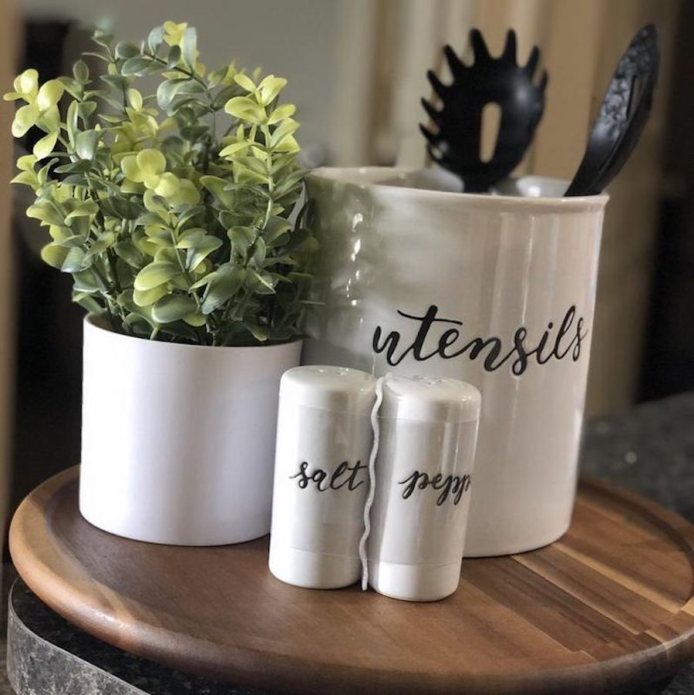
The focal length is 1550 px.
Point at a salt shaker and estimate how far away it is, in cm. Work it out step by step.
Location: (320, 476)
Edge pixels: (312, 587), (329, 366)
Size in the image = √((329 − 312)² + (587 − 366)²) = 222 px
Real size ≈ 9.9 cm
Depth = focal length × real size / size in the image = 1550 × 9.9 / 222 = 69.1 cm
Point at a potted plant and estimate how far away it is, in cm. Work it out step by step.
Location: (174, 276)
Edge pixels: (151, 33), (197, 542)
Size in the image = √((197 − 151)² + (542 − 33)²) = 511 px
Real size ≈ 23.9 cm
Depth = focal length × real size / size in the image = 1550 × 23.9 / 511 = 72.5 cm
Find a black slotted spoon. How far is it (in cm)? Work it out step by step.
Location: (621, 115)
Edge pixels: (587, 193), (655, 27)
Size in the image = √((655 − 587)² + (193 − 27)²) = 179 px
Real size ≈ 9.2 cm
Depth = focal length × real size / size in the image = 1550 × 9.2 / 179 = 79.7 cm
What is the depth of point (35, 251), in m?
0.82
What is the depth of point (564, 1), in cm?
105.4
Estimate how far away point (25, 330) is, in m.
0.82
